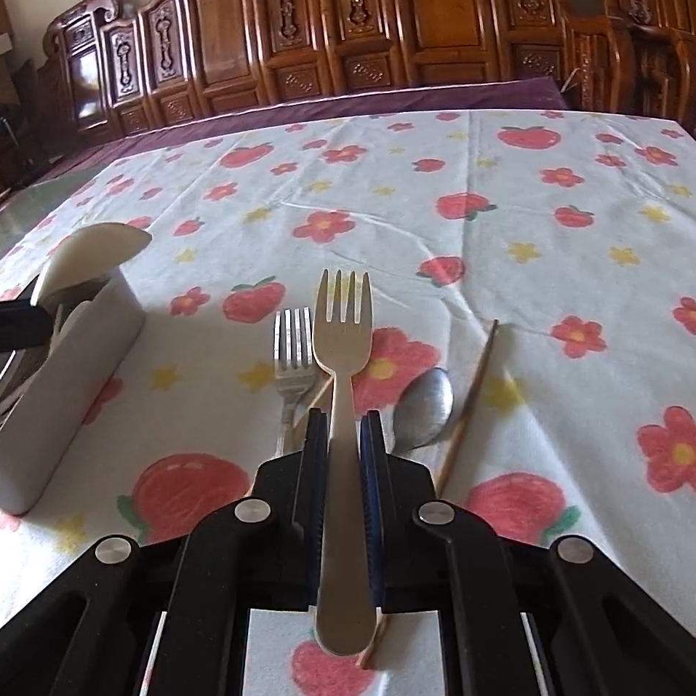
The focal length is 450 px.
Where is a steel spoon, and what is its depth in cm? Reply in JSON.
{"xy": [426, 406], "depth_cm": 22.3}
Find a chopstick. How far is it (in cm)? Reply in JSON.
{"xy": [473, 392], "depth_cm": 23.3}
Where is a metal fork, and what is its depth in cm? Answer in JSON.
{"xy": [293, 356], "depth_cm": 28.2}
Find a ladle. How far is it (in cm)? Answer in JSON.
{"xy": [99, 254], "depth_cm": 17.7}
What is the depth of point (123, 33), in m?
1.296
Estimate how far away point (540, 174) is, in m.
0.401
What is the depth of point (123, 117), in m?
1.474
